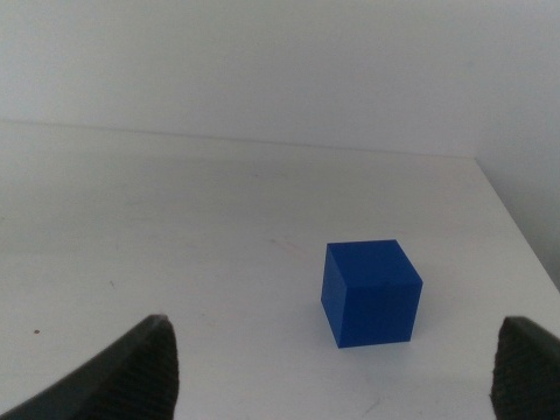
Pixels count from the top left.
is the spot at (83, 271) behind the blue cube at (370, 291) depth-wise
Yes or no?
Yes

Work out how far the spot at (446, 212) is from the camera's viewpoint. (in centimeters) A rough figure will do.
~52 cm

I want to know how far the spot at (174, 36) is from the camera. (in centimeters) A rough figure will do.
~60 cm

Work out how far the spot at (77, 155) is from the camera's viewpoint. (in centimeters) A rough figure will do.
~57 cm

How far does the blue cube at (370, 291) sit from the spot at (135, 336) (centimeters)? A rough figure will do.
~24 cm

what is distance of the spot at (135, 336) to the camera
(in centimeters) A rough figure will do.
~10 cm

